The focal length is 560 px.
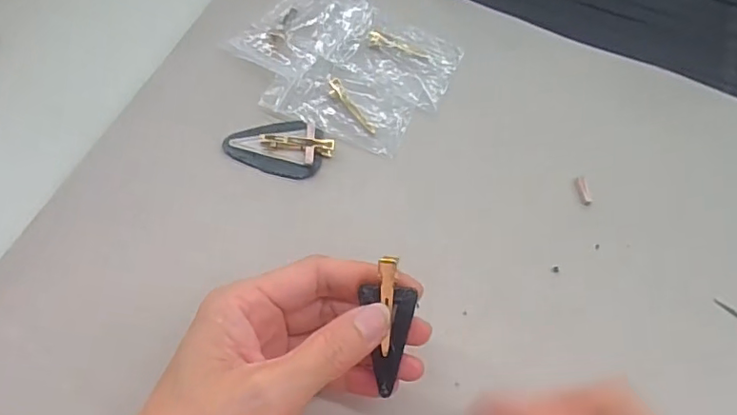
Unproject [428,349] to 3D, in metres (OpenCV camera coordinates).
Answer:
(0.031, 0.074, 0.288)

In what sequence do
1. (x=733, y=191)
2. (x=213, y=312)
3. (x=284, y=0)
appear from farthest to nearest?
(x=284, y=0), (x=733, y=191), (x=213, y=312)

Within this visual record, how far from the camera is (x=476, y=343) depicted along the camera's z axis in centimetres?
29.5

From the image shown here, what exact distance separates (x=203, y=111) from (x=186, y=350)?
175mm

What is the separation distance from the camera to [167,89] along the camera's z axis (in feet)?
1.143

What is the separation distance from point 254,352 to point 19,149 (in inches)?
8.58

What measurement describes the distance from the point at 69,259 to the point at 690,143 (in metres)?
0.374

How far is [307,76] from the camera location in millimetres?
357

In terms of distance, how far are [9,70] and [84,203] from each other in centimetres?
12.1

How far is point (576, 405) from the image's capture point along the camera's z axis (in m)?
0.220

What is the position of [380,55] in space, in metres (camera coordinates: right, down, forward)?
(0.008, -0.101, 0.370)

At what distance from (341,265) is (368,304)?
0.021 m

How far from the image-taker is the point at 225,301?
22.6cm

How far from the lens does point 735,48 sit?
400 mm

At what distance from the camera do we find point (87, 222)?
12.01 inches

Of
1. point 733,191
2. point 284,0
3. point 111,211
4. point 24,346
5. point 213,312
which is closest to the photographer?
point 213,312

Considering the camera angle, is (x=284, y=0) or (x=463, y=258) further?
(x=284, y=0)

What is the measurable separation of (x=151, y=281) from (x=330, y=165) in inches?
4.74

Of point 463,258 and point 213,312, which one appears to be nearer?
point 213,312

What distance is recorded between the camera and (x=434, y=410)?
271 millimetres

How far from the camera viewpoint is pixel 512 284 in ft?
1.020

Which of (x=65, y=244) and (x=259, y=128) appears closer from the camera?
(x=65, y=244)

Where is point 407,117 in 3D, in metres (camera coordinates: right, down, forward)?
(0.025, -0.057, 0.354)
